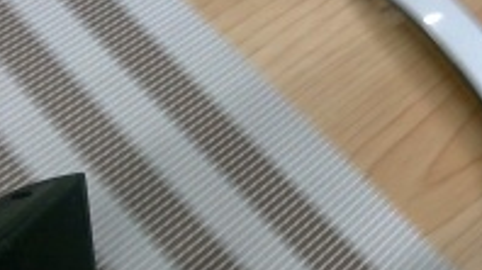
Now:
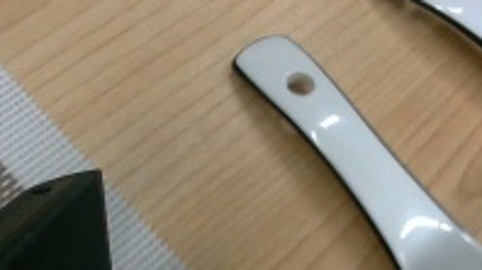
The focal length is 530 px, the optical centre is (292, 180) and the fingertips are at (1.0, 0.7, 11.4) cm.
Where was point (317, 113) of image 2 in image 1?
out of view
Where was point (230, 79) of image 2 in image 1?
out of view
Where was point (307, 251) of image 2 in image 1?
[411, 117]
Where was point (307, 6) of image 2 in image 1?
out of view
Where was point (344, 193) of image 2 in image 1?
[447, 68]
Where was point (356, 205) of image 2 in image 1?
[459, 77]
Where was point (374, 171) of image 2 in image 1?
[474, 45]
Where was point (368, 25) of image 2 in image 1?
out of view
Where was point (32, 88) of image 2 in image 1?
out of view
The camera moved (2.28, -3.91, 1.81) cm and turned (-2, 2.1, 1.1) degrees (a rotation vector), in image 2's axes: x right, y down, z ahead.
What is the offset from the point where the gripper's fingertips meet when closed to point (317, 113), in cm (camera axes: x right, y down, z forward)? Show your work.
Match in image 1: out of view, so can't triangulate
Depth ≈ 12.6 cm
Right of the camera = (x − centre x) × depth ÷ focal length = (317 − 292) × 12.6 ÷ 530 = 0.6 cm
Down from the camera = (y − centre y) × depth ÷ focal length = (113 − 180) × 12.6 ÷ 530 = -1.6 cm
From the fingertips = (right, down, depth) − fingertips = (0.6, -1.6, 12.6) − (1.0, 0.7, 11.4) = (-0.4, -2.3, 1.2) cm
Between the fingers? no
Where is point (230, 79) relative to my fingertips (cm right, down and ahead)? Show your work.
Match in image 1: out of view, so can't triangulate
Depth ≈ 13.7 cm
Right of the camera = (x − centre x) × depth ÷ focal length = (230 − 292) × 13.7 ÷ 530 = -1.6 cm
Down from the camera = (y − centre y) × depth ÷ focal length = (79 − 180) × 13.7 ÷ 530 = -2.6 cm
From the fingertips = (right, down, depth) − fingertips = (-1.6, -2.6, 13.7) − (1.0, 0.7, 11.4) = (-2.6, -3.3, 2.3) cm
Between the fingers? no
